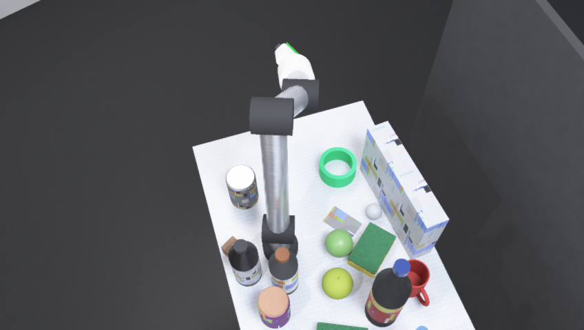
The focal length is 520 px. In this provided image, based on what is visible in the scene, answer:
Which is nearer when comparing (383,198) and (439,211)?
(439,211)

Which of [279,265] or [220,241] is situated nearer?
[279,265]

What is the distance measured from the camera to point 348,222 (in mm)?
1317

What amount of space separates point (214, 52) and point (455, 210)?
5.606 feet

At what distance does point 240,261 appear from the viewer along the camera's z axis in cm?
112.2

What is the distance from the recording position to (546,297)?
1.252 meters

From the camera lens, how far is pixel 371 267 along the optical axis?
1220 mm

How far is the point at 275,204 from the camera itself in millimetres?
1062

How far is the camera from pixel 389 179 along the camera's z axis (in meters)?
1.209

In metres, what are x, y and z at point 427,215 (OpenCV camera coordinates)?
(0.289, 0.108, 1.112)

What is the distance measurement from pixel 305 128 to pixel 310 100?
1.552 feet

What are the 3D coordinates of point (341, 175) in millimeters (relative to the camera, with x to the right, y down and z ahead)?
(128, 27, 1333)

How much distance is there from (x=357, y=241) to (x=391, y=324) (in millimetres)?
203

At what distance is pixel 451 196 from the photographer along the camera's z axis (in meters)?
1.619

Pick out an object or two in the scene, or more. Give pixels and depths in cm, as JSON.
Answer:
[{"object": "bottle", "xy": [284, 270], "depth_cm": 110.5}, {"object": "ball", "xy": [339, 243], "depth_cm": 122.0}, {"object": "sponge", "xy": [371, 249], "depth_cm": 124.2}, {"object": "jar", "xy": [274, 306], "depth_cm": 110.6}]

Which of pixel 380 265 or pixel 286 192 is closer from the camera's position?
pixel 286 192

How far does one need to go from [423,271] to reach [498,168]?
33.5 centimetres

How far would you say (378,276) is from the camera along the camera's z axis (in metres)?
1.041
